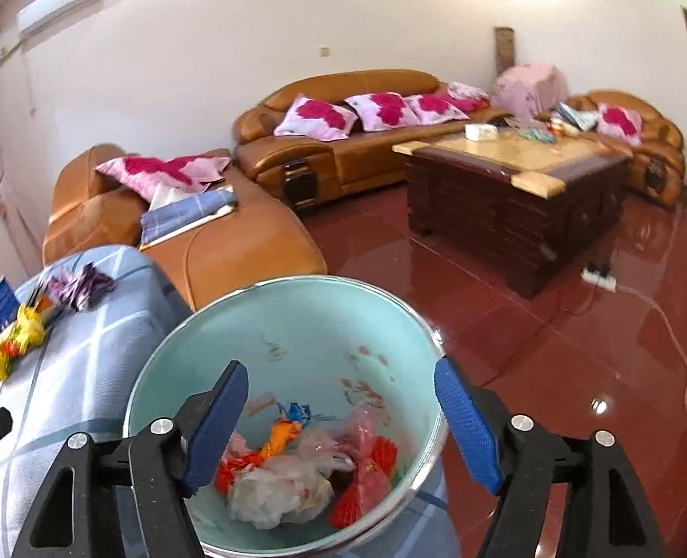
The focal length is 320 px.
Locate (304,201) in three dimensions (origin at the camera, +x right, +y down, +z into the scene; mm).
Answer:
(-231, -458, 1836)

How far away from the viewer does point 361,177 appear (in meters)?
1.918

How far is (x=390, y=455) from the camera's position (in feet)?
0.980

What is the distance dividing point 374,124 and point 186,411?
2.333 meters

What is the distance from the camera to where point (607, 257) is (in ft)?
3.639

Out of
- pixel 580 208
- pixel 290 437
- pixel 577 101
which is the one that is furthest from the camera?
pixel 577 101

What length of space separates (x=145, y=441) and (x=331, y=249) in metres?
1.507

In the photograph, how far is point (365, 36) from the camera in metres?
2.378

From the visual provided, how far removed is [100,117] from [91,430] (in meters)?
2.670

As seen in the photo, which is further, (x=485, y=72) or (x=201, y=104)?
(x=485, y=72)

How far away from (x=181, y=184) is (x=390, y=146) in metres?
1.290

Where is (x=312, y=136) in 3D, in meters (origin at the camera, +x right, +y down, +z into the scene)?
(-0.198, -0.929, 1.912)

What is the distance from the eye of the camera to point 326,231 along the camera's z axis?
1724mm

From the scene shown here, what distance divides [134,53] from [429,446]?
2865 mm

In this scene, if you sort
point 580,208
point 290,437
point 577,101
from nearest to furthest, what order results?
1. point 290,437
2. point 580,208
3. point 577,101

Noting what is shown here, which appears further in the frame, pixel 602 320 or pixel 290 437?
pixel 602 320

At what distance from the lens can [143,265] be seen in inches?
12.59

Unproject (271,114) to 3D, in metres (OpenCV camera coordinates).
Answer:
(-0.527, -1.211, 2.063)

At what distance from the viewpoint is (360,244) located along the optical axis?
155.8 cm

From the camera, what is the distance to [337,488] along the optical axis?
11.13 inches

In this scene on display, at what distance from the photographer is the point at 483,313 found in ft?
3.415

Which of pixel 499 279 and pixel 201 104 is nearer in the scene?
pixel 499 279

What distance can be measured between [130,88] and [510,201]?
8.654 ft
